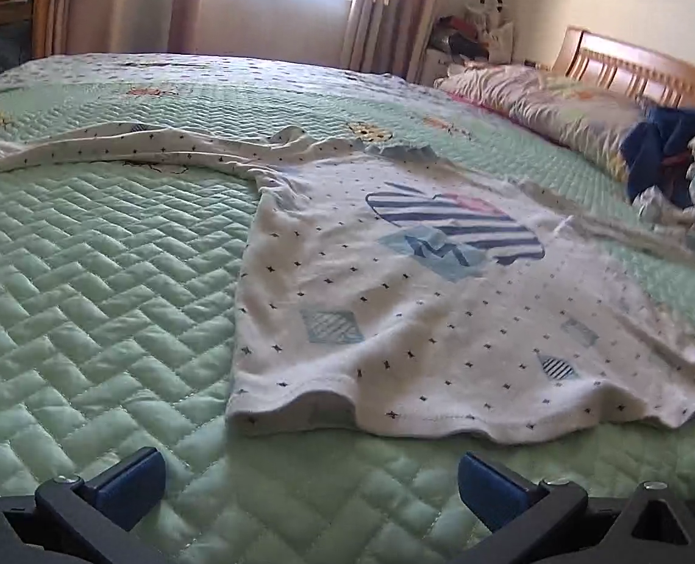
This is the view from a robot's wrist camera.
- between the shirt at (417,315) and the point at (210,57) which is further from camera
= point at (210,57)
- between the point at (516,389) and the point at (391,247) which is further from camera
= point at (391,247)
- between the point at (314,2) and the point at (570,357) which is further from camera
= point at (314,2)
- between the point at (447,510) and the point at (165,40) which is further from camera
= point at (165,40)
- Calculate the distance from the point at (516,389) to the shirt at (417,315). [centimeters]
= 6.9
